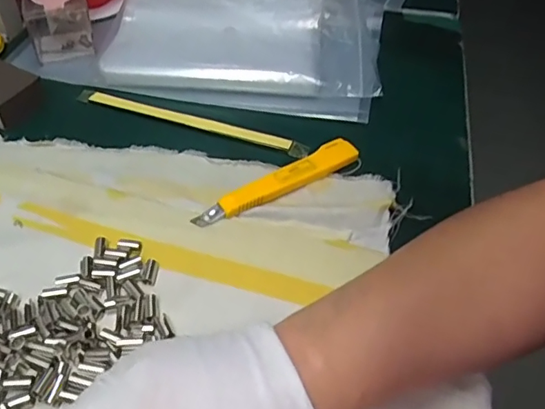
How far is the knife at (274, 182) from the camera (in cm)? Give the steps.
Edges: (195, 224), (353, 145)
Real size across the line of sight ≈ 12.5 cm
Apparent size = √((353 - 195)² + (224 - 145)²) = 177 px
Focal length ≈ 520 px
Depth = focal length × real size / apparent size = 520 × 12.5 / 177 = 36.7 cm
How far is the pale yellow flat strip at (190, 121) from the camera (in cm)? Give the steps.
Edges: (90, 95), (290, 146)
Real size across the line of sight ≈ 16.6 cm
Apparent size = √((290 - 90)² + (146 - 95)²) = 206 px
Depth = focal length × real size / apparent size = 520 × 16.6 / 206 = 41.9 cm
